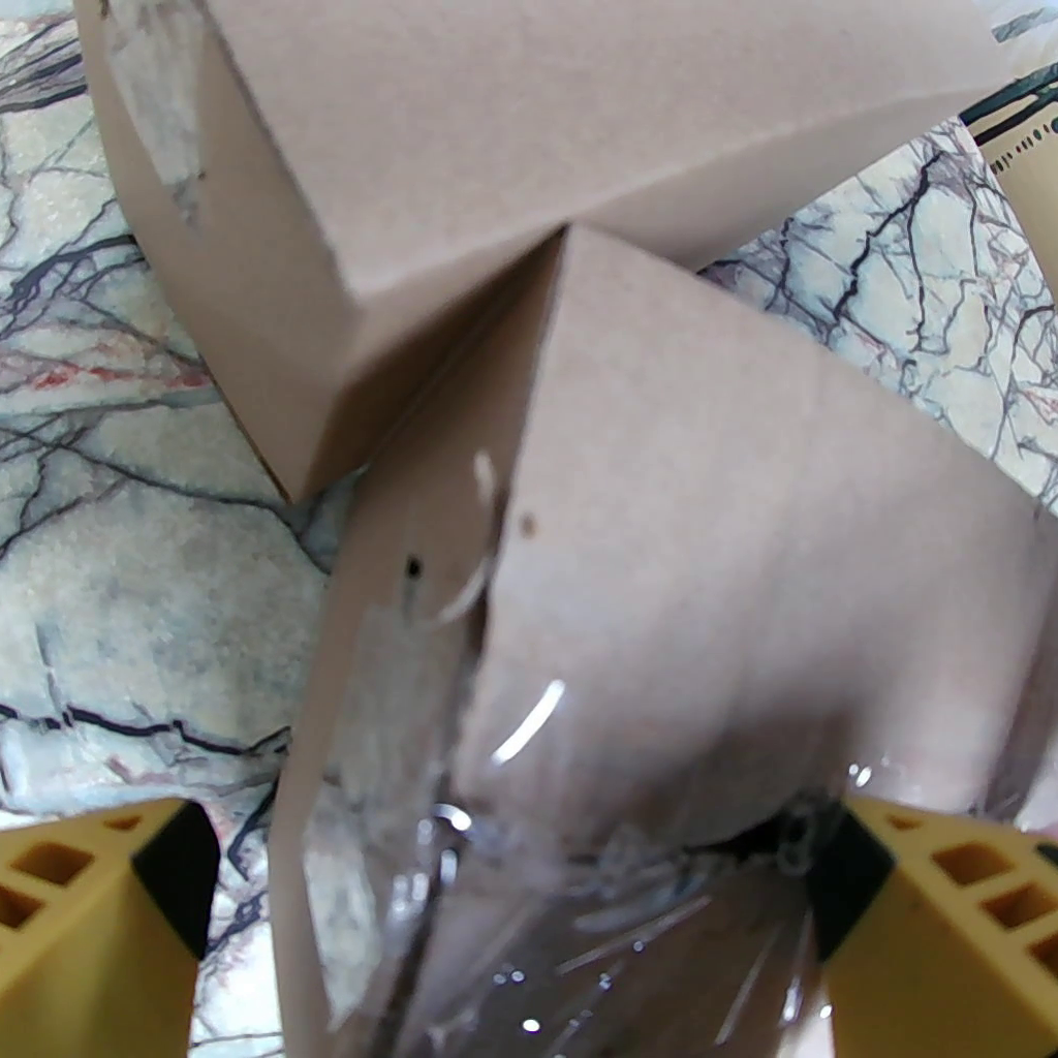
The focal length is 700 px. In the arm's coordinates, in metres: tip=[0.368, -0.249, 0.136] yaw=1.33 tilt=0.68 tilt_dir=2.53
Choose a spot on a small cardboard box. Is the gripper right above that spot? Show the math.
Small cardboard box: pixel (333, 178)
Going straight down, the gripper lands at: (478, 826)
Offset right in the picture ≈ -0.025 m
Offset up in the picture ≈ 0.070 m
Picture right, in the arm's axes = (cos(yaw), sin(yaw)) = (cos(1.33), sin(1.33)) = (0.238, 0.971)
Picture up, in the arm's axes = (-sin(yaw), cos(yaw)) = (-0.971, 0.238)
Move = offset right * picture right + offset up * picture up = -0.025 * (0.238, 0.971) + 0.070 * (-0.971, 0.238) = (-0.074, -0.008) m
New position = tip + move = (0.368, -0.249) + (-0.074, -0.008) = (0.294, -0.257) m
Distance to move = sqrt((-0.074)^2 + (-0.008)^2) = 0.074 m
Lined up (within 0.02 m)? 0.074 >= 0.02, so no
